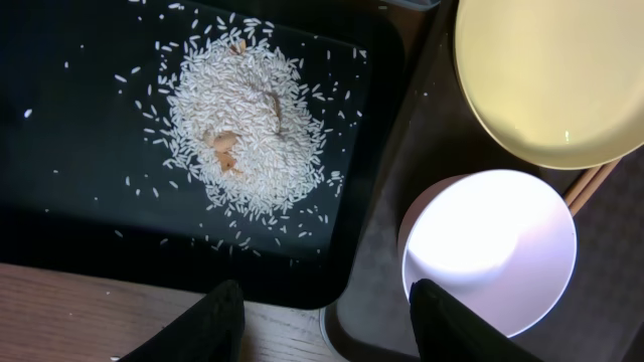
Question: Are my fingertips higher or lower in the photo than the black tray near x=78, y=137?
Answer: lower

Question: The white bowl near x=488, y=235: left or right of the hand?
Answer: right

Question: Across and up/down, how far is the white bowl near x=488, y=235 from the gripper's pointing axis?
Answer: 5.1 inches to the right and 3.1 inches down

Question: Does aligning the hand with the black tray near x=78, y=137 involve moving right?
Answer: no

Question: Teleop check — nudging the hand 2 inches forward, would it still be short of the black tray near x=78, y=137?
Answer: yes

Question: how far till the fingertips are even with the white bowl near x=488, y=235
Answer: 5.5 inches

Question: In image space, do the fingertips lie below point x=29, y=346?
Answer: no

